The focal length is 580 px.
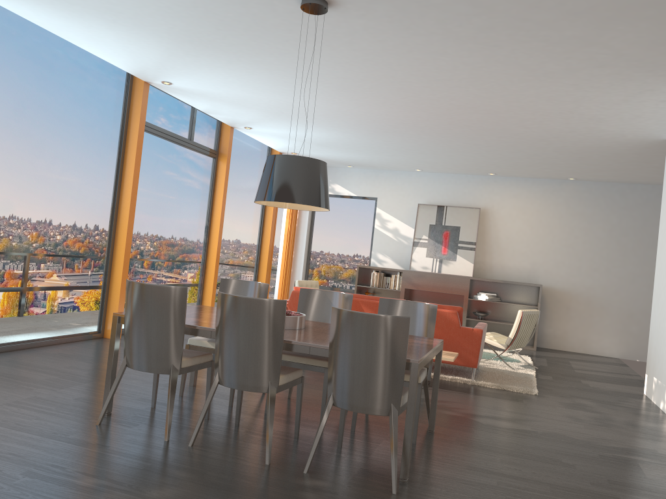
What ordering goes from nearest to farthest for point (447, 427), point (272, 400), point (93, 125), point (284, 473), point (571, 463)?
point (284, 473) < point (272, 400) < point (571, 463) < point (447, 427) < point (93, 125)

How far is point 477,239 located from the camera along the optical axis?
1092 centimetres

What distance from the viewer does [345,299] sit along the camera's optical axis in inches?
192

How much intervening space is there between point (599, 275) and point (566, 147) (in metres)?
3.42

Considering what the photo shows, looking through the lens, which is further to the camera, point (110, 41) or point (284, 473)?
point (110, 41)

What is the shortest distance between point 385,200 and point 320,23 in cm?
720

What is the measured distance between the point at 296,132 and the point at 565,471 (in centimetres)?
648

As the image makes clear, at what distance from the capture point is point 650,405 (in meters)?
6.34

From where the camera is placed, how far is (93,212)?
21.9 ft

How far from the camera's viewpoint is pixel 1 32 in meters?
5.31

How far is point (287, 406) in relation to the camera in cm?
473

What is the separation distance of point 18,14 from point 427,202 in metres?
7.96

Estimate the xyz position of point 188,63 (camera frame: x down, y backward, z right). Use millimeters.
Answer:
(-1925, -6125, -1537)

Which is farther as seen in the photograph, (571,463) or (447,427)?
(447,427)

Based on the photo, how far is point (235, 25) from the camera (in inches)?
194

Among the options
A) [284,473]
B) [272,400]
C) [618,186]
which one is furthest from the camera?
[618,186]

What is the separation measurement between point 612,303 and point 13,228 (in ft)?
31.2

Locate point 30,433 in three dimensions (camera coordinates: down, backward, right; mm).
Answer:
(1147, -3505, -1840)

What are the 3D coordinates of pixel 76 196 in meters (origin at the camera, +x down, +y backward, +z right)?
(-0.53, -6.38, -2.84)

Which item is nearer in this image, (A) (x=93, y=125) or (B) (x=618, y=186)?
(A) (x=93, y=125)

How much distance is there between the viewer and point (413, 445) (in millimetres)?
4055

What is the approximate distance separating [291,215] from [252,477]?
29.6ft

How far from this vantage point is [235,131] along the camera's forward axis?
31.7 feet
